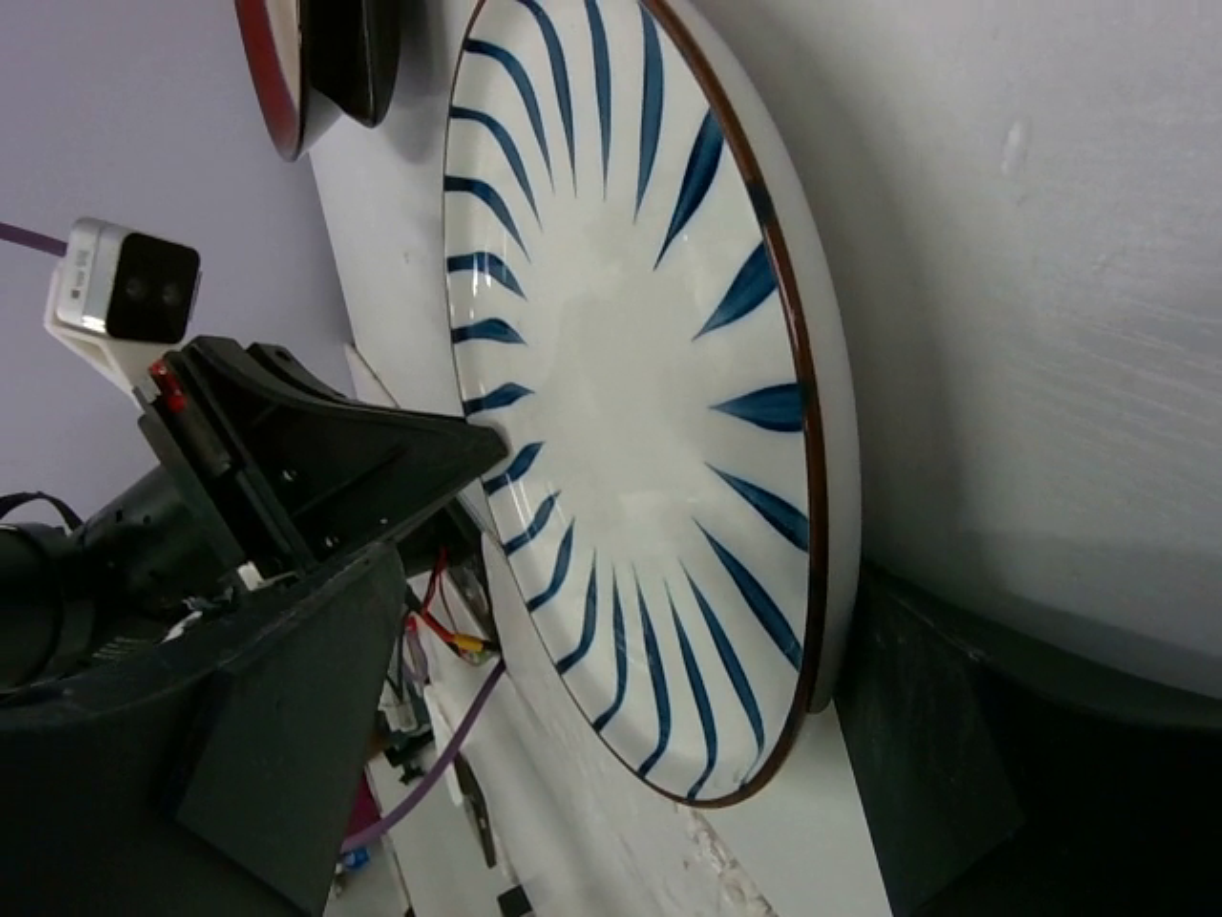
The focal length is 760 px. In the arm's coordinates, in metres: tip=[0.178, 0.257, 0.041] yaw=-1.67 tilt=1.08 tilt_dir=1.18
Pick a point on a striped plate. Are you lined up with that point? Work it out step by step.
Striped plate: at (631, 319)
Spot straight below the gripper: (743, 507)
Gap right in the image ~ -0.051 m
Gap up in the image ~ 0.024 m
Image right, in the arm's axes = (cos(yaw), sin(yaw)) = (cos(-1.67), sin(-1.67)) = (-0.099, -0.995)
Image up, in the arm's axes = (-sin(yaw), cos(yaw)) = (0.995, -0.099)
Move = gap right * image right + gap up * image up = -0.051 * (-0.099, -0.995) + 0.024 * (0.995, -0.099) = (0.029, 0.048) m
Goal = tip + move = (0.178, 0.257) + (0.029, 0.048) = (0.207, 0.305) m
Length of the move = sqrt(0.029**2 + 0.048**2) = 0.056 m
Lined up (within 0.02 m)? 0.056 >= 0.02, so no
